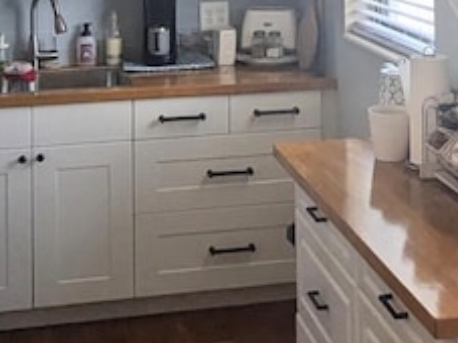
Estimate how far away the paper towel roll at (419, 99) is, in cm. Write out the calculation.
Edges: (413, 55), (420, 168)
Real span ~ 30.7 cm
Span in pixels = sqrt((420 - 413)**2 + (168 - 55)**2) = 113 px
Focal length ~ 1190 px
Depth = focal length * real span / span in pixels = 1190 * 30.7 / 113 = 323.3 cm
